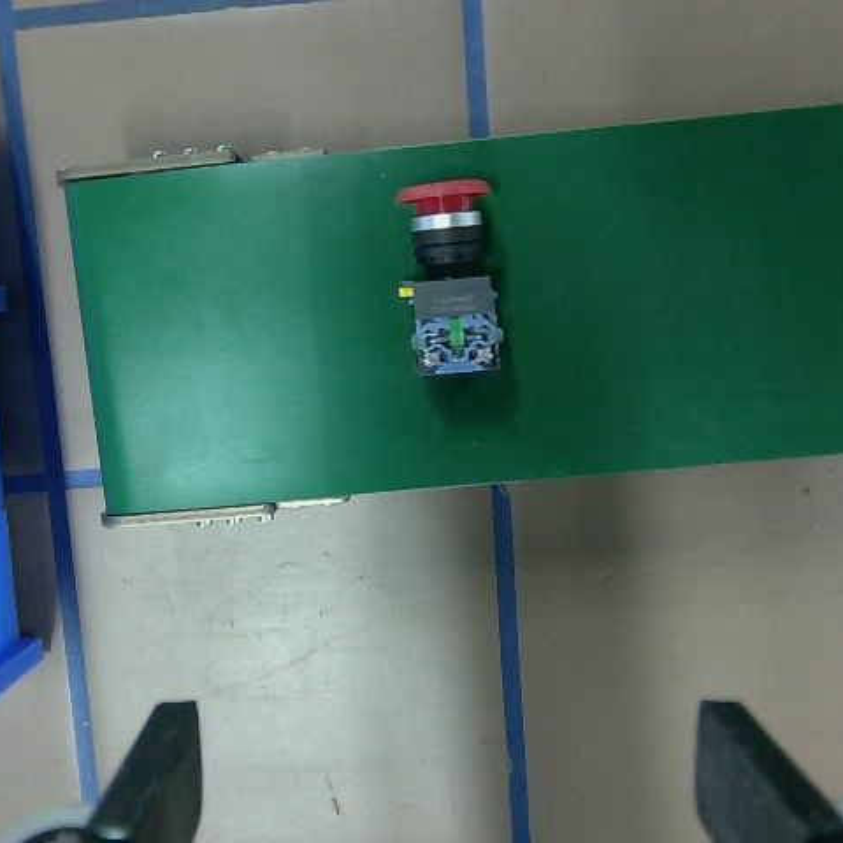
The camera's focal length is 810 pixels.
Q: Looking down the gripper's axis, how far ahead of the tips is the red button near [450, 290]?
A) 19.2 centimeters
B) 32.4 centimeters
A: A
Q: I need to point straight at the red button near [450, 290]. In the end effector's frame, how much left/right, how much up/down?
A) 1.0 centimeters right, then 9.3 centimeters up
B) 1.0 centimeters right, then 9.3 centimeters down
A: A
